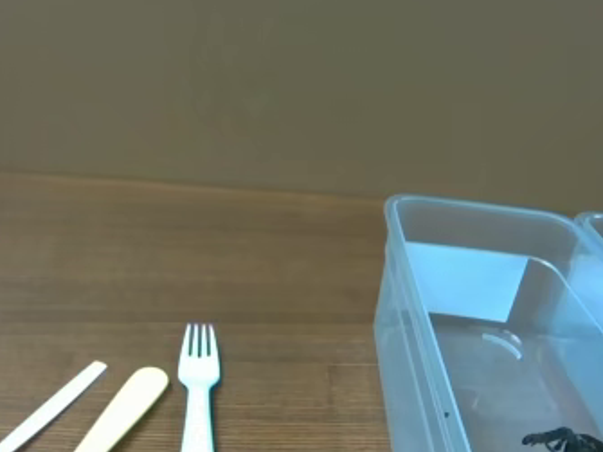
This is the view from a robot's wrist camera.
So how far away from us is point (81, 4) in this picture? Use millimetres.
About 522 millimetres.

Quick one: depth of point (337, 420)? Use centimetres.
About 34.0 centimetres.

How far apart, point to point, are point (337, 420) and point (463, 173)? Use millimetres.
About 374 millimetres.

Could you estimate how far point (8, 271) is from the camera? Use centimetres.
About 43.0 centimetres.

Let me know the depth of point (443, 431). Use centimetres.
About 21.1 centimetres.

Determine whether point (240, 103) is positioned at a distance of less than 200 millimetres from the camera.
No.

